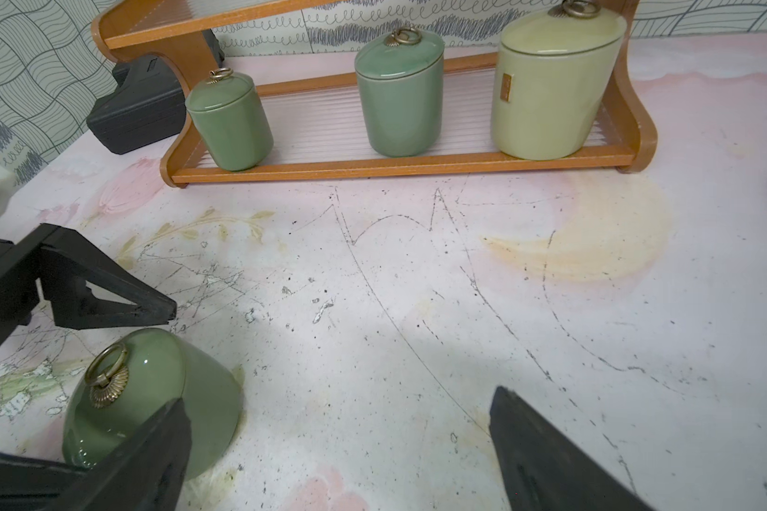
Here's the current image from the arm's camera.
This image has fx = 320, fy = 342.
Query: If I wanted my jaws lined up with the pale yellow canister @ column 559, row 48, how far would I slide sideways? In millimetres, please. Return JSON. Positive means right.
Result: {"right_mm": 150}
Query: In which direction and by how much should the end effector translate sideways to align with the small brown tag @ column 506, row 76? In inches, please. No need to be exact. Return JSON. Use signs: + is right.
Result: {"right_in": 5}
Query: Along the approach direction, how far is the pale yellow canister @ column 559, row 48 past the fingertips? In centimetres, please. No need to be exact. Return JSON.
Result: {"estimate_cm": 18}
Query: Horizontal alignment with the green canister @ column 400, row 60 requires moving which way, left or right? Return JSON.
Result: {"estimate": "right"}
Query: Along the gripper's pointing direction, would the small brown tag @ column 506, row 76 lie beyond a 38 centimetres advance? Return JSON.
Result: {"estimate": false}
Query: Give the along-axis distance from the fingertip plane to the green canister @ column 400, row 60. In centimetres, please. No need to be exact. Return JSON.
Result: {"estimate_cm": 23}
